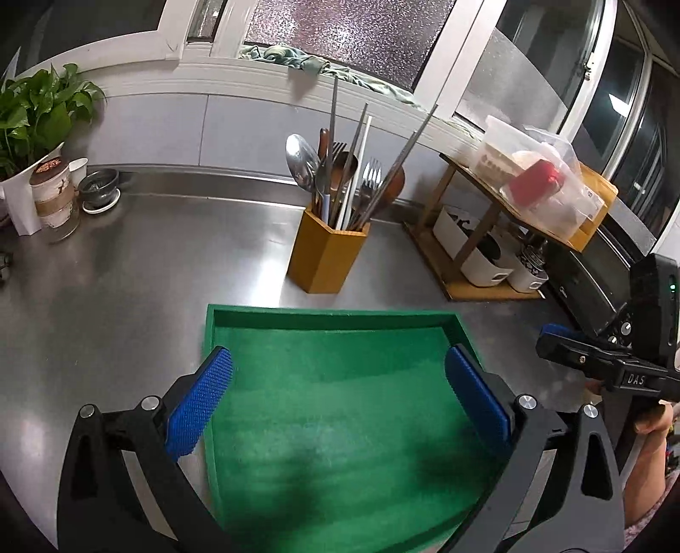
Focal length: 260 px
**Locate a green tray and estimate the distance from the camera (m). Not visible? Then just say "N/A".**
(332,317), 0.280 metres

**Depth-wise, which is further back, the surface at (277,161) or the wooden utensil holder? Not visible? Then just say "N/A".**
Seen from the camera, of the surface at (277,161) and the wooden utensil holder the further one is the surface at (277,161).

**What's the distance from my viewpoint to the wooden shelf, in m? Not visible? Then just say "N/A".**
Looking through the camera, the wooden shelf is about 0.397 metres away.

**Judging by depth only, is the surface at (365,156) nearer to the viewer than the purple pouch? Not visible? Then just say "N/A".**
N/A

